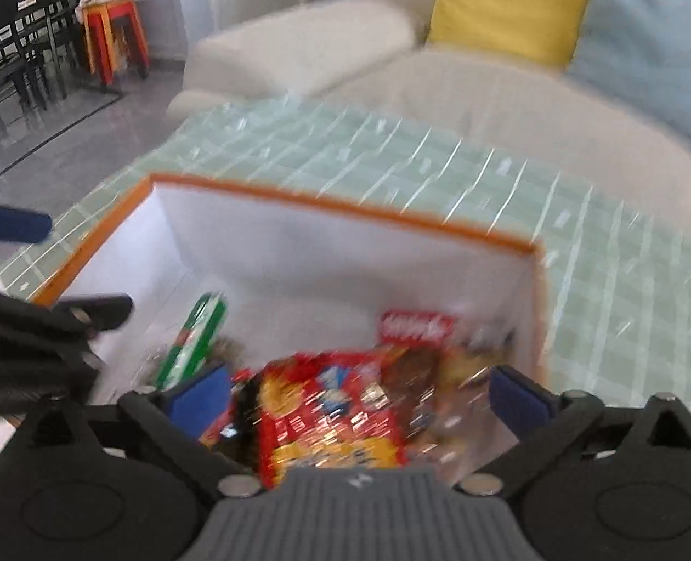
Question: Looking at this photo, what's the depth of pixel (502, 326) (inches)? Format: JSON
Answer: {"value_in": 10.7}

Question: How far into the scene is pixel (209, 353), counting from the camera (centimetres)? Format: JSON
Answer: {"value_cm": 25.4}

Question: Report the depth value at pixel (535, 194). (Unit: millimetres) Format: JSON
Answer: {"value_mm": 453}

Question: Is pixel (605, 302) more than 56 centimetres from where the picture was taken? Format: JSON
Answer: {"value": false}

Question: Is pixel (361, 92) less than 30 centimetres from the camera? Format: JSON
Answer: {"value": false}

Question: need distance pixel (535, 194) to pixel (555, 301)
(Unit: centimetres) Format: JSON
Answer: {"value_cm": 17.1}

